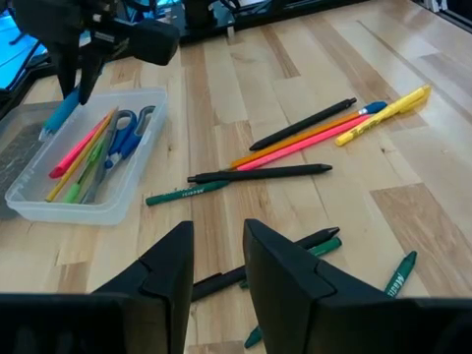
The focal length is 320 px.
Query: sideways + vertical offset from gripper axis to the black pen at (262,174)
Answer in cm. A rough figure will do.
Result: Right: 6 cm / down: 5 cm.
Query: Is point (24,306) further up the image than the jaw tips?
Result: No.
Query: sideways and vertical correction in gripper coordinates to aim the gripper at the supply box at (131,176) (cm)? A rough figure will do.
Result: Left: 7 cm / down: 6 cm.
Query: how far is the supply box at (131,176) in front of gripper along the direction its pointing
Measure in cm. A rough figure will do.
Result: 22 cm.
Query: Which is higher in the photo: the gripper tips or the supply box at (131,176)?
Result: The supply box at (131,176).
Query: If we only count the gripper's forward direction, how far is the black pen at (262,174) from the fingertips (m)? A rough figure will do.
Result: 0.21 m.
